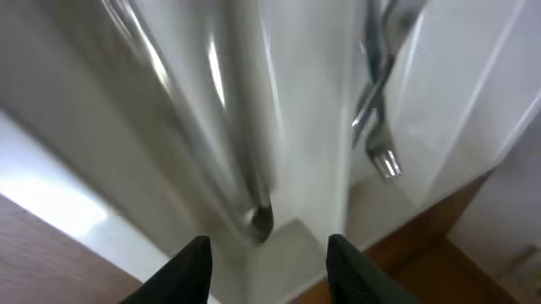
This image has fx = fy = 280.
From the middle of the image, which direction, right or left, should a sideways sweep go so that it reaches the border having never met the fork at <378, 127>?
Left.
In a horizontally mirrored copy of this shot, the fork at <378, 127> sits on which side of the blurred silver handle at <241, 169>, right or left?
Left.
